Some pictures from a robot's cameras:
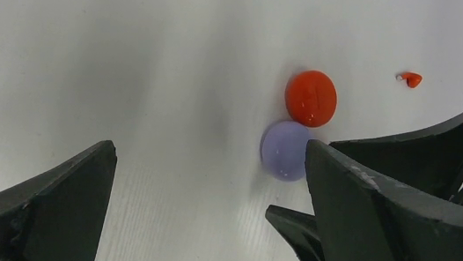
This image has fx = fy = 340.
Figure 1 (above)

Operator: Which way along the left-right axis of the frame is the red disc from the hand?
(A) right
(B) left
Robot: A
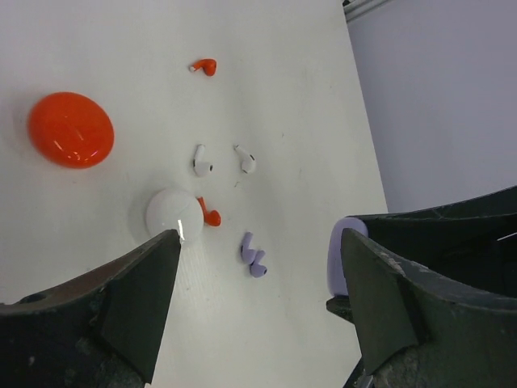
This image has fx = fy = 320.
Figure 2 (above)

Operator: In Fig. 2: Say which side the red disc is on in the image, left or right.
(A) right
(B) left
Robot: B
